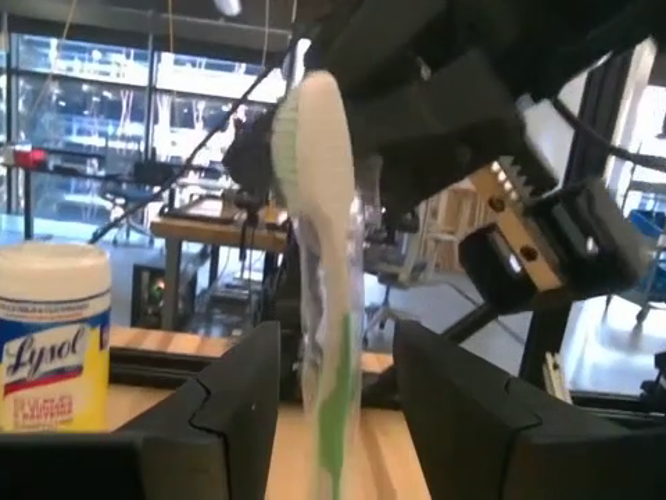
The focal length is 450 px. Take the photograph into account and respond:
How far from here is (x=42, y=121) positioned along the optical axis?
408.9 centimetres

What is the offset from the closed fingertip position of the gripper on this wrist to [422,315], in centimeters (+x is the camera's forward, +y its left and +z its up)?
(331.3, -66.2, -47.5)

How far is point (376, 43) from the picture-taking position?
5.23 inches

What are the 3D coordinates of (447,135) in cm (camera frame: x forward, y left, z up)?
(13.6, -3.4, 3.4)

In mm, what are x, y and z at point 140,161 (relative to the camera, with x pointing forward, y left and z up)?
(3964, 1748, 801)

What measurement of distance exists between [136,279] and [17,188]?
2.66 metres

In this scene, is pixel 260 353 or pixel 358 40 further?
pixel 358 40

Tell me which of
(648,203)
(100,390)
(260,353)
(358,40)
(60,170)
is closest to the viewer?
(260,353)

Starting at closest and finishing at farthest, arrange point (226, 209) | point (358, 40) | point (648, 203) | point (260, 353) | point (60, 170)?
1. point (260, 353)
2. point (358, 40)
3. point (226, 209)
4. point (60, 170)
5. point (648, 203)

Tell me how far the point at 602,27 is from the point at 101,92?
4789mm

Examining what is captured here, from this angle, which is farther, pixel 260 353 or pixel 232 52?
pixel 232 52

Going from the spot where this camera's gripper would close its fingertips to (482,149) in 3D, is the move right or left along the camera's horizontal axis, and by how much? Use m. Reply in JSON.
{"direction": "right", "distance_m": 0.043}

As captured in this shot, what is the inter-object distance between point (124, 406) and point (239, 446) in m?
0.56

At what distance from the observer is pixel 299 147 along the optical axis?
0.10 metres

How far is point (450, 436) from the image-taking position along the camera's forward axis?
3.10 inches

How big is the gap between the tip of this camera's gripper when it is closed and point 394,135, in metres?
0.06

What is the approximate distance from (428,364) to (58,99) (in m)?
5.00

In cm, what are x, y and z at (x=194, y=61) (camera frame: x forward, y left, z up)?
(412.4, 129.6, 176.1)

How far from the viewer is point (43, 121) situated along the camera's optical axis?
161.08 inches

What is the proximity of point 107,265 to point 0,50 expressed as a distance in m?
4.97

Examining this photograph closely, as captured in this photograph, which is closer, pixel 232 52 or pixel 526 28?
pixel 526 28

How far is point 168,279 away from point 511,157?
6.262 feet

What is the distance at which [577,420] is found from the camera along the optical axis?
6.4cm

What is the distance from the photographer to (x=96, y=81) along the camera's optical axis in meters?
4.08

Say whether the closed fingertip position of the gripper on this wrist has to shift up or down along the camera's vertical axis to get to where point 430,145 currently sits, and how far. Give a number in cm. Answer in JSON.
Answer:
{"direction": "up", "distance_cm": 5.2}

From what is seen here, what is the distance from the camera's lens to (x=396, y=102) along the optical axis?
0.435 feet

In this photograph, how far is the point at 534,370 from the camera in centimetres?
64.2
